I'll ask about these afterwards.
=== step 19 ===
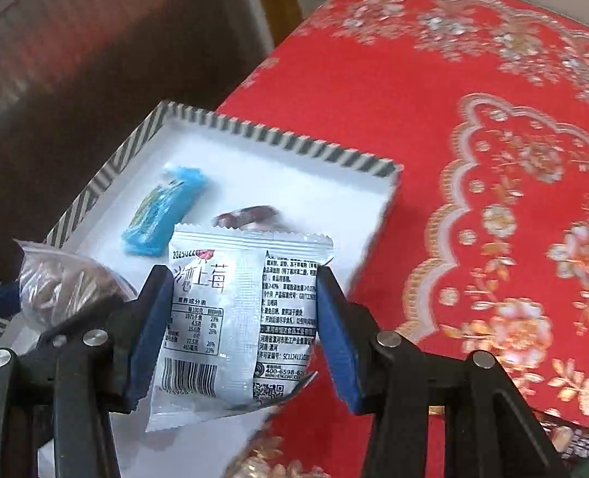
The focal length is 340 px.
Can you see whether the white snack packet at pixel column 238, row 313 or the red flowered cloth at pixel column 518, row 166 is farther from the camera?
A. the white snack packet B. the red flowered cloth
B. the red flowered cloth
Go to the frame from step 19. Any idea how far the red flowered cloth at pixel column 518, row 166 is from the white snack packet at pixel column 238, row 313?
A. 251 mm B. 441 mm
A. 251 mm
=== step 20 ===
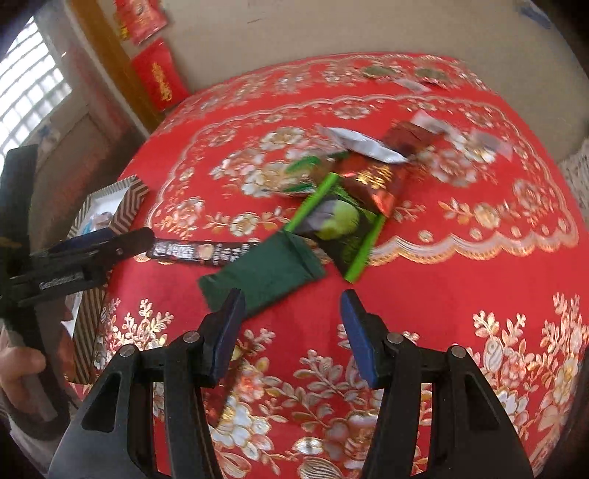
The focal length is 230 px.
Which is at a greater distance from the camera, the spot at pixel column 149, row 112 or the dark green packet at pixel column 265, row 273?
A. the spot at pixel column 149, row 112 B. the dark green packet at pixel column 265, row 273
A. the spot at pixel column 149, row 112
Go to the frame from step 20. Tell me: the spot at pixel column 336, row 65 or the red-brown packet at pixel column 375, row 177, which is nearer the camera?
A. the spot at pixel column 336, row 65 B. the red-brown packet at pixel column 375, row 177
B. the red-brown packet at pixel column 375, row 177
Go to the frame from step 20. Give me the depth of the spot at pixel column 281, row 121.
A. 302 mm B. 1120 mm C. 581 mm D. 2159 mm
A. 302 mm
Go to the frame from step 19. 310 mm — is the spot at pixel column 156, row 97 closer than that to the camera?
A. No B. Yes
A. No
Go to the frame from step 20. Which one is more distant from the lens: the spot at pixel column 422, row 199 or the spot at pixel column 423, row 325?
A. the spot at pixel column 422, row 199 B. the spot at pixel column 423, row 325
A. the spot at pixel column 422, row 199
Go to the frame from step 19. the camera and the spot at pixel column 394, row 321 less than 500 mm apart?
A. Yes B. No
A. Yes
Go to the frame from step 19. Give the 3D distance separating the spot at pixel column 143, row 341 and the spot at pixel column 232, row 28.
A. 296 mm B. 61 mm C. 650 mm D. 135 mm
C. 650 mm
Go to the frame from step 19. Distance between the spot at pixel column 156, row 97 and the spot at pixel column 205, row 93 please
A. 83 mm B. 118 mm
B. 118 mm
